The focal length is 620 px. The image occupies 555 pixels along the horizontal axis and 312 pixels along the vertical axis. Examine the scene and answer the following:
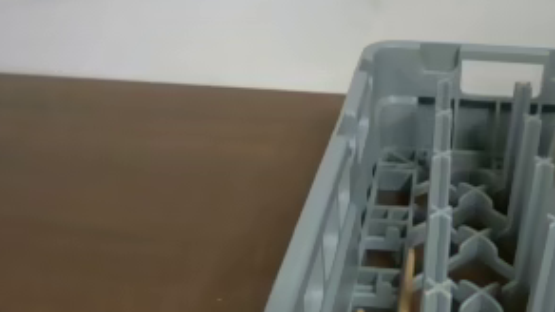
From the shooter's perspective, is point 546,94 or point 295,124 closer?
point 546,94

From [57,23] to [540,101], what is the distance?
49.3 centimetres

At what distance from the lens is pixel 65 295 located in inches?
15.42

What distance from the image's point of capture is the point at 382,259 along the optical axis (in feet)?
1.251

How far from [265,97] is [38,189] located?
230 mm

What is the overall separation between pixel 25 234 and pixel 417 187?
0.270 m

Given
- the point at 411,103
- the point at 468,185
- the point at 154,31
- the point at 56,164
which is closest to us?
the point at 468,185

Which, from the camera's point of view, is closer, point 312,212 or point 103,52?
point 312,212

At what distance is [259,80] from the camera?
653mm

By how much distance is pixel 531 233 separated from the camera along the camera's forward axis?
326 millimetres

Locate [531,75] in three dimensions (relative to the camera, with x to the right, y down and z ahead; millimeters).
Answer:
(206, -66, 477)

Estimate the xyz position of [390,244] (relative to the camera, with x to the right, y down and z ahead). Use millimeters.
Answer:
(72, 56, 386)

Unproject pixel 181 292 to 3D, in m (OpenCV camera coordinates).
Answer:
(-0.056, 0.082, 0.385)

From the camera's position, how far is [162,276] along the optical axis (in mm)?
400

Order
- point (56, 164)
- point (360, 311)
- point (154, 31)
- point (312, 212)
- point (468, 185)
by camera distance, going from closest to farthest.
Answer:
1. point (312, 212)
2. point (360, 311)
3. point (468, 185)
4. point (56, 164)
5. point (154, 31)

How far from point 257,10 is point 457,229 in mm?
324

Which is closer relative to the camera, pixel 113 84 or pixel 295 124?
pixel 295 124

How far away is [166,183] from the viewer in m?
0.504

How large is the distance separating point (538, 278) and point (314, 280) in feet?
0.349

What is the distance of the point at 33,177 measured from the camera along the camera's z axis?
0.523 metres

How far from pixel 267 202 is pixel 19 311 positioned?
172 mm

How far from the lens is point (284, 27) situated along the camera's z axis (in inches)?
24.38

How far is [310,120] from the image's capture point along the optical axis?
589 mm
